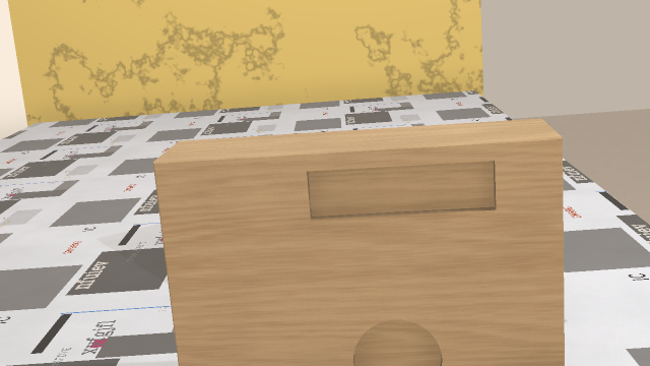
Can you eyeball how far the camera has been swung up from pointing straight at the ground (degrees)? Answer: 77
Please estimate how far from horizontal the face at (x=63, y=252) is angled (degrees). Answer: 0
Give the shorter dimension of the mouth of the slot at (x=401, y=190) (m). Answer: 0.018
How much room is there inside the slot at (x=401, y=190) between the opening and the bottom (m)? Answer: 0.004
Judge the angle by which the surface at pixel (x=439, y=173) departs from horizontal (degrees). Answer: 90
